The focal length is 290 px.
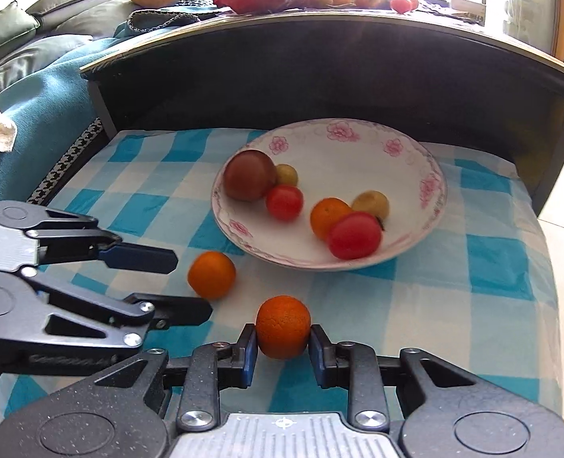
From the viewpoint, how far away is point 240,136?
0.319 metres

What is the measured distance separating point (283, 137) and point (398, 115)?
0.378 feet

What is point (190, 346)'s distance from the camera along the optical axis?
17.3cm

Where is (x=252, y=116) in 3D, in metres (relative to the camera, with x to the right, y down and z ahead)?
(-0.033, -0.128, 0.319)

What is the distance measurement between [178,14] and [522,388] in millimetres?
862

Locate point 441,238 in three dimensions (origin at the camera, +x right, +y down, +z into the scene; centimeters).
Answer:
(11.7, 0.5, 19.6)

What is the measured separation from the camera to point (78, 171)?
14.36 inches

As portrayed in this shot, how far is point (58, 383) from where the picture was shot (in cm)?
15.7

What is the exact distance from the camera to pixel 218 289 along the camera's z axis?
0.183 m

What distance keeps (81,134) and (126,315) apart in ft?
1.321

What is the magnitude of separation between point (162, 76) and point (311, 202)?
0.821ft

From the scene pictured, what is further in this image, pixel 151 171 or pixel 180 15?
pixel 180 15

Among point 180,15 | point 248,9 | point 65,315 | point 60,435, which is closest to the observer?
point 60,435

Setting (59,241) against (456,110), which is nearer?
(59,241)

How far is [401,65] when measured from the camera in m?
0.221

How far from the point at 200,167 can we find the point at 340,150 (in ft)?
0.482

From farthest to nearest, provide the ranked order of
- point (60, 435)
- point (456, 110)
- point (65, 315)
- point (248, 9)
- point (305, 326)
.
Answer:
point (248, 9) > point (456, 110) > point (305, 326) > point (65, 315) > point (60, 435)

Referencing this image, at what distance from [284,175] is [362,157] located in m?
0.079

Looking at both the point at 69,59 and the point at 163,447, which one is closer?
the point at 163,447

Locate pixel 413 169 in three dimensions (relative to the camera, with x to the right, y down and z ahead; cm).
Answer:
(10.7, -5.1, 22.4)

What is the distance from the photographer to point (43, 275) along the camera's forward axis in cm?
10.1

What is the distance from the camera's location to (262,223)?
221 mm

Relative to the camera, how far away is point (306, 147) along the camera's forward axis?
27.6cm
